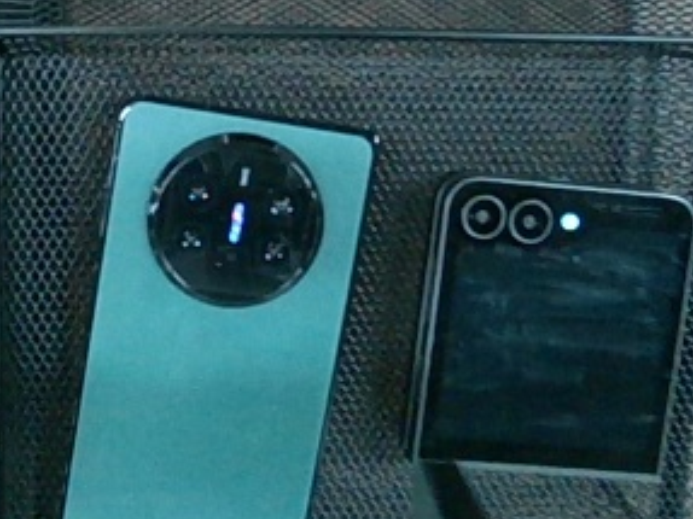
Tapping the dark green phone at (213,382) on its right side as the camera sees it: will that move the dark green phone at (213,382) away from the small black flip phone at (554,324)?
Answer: yes
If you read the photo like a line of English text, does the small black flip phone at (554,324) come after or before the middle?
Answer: after
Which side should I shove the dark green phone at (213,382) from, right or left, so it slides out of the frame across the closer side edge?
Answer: right
